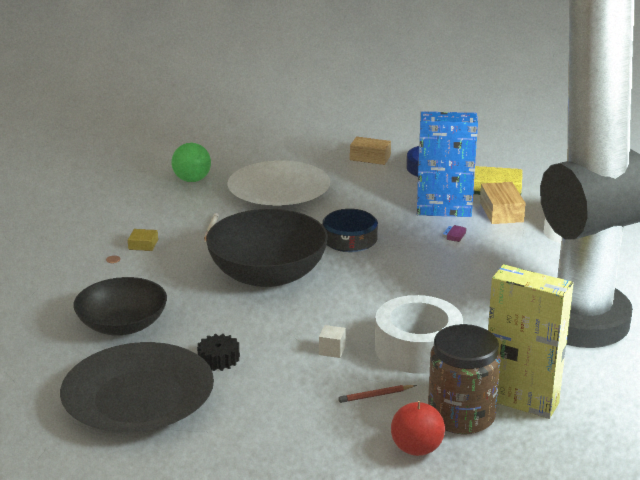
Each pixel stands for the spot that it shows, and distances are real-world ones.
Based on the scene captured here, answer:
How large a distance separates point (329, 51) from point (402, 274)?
38.34 inches

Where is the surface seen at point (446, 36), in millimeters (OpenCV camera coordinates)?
(287, -462, 2625)

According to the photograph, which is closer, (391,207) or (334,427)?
(334,427)

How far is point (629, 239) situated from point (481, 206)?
0.24m

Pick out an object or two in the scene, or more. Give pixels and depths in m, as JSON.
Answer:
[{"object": "cube", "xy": [332, 341], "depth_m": 1.491}, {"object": "ball", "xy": [191, 162], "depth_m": 1.920}]

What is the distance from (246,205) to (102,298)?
364 mm

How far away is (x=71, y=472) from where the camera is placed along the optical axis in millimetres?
1304

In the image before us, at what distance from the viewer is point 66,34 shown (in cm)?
264.6

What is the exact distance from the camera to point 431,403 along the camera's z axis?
1366 mm

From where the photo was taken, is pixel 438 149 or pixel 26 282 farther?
pixel 438 149

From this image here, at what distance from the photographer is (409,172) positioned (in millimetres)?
1992

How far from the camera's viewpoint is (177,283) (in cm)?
166.8

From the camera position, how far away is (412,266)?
170.9 centimetres

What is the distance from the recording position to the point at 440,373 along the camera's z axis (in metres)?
1.33

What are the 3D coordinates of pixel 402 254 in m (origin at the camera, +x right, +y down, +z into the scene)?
(0.124, 0.022, 1.741)

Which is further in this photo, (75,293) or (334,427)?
(75,293)

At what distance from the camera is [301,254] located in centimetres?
171.6

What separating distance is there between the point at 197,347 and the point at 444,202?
53.8cm
